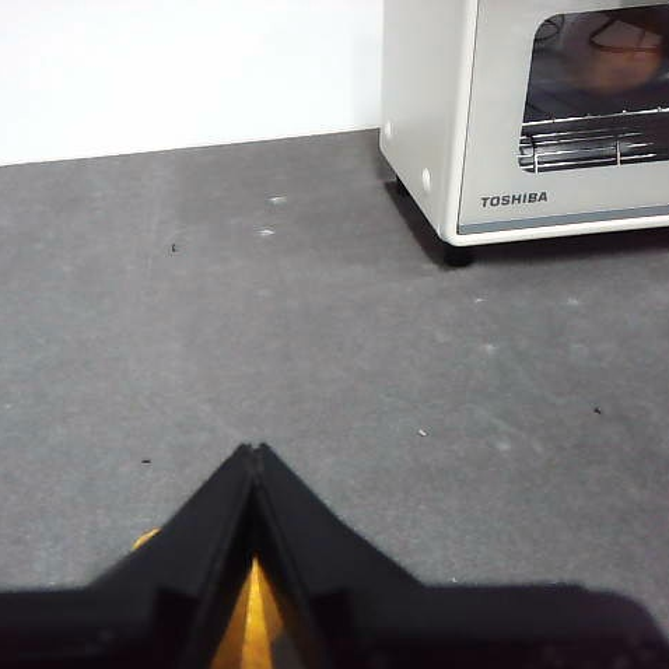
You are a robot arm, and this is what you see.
Specify the displacement of the fingertips to the oven near (536, 118), resolved along the gripper's left-right, up-down and forward-back axes. Round it. Answer: right 6 inches, up 2 inches and forward 11 inches
